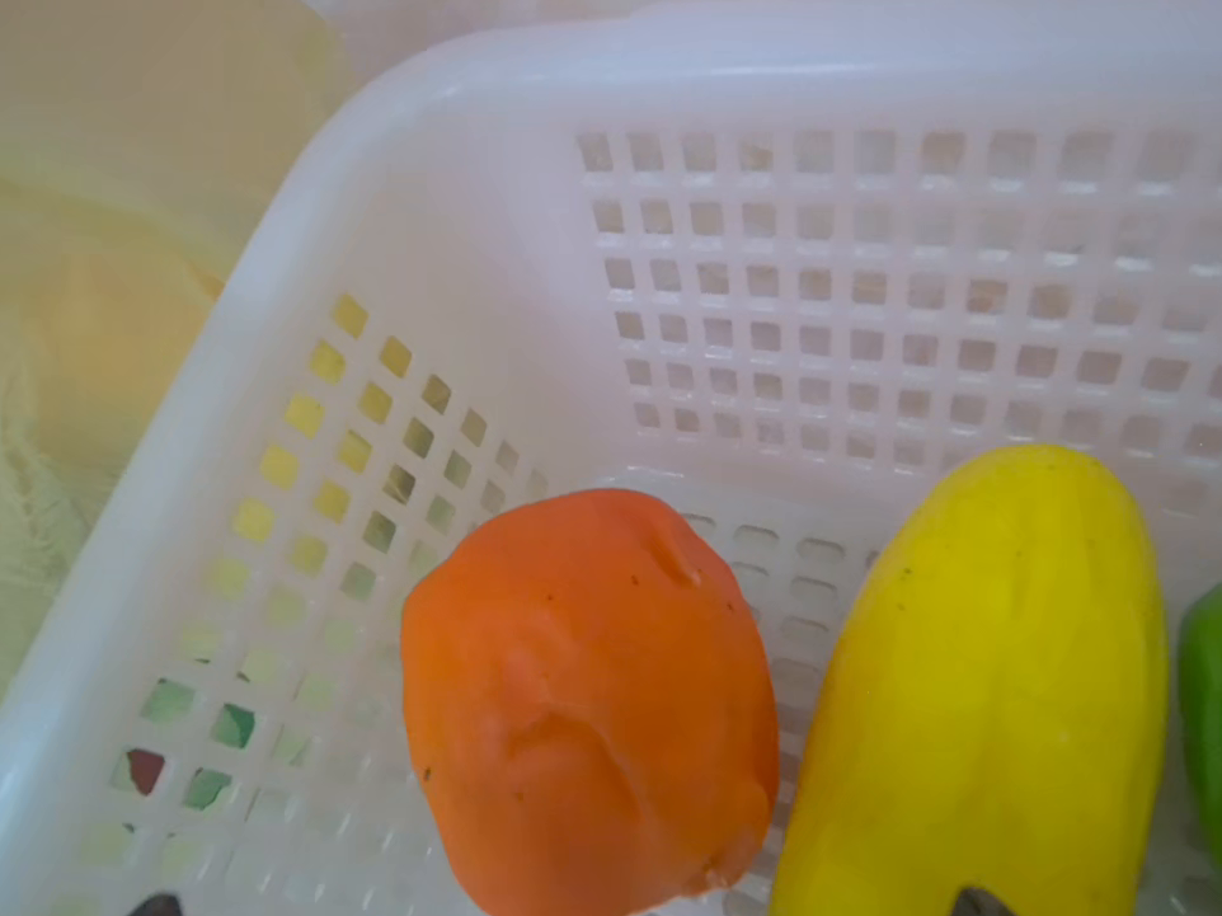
Give your best guess for how wide the orange fruit is.
From the image, the width of the orange fruit is estimated at 62 mm.
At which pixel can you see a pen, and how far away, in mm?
I can't answer that: there isn't a pen in the photo.
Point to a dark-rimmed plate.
I'd need a view that shows the dark-rimmed plate, and this one doesn't.
